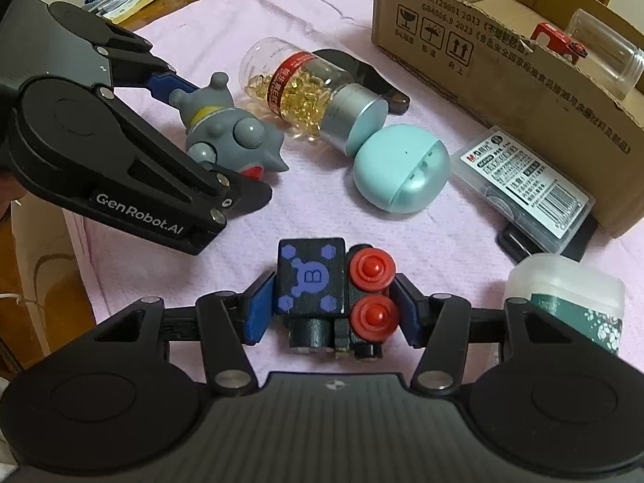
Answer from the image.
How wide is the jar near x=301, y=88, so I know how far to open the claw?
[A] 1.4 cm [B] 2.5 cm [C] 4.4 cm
C

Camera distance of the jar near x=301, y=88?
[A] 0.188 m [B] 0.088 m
A

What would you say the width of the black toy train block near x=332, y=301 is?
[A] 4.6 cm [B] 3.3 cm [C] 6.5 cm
A

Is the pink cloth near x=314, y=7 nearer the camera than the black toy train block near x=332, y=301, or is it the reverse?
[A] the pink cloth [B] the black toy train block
B

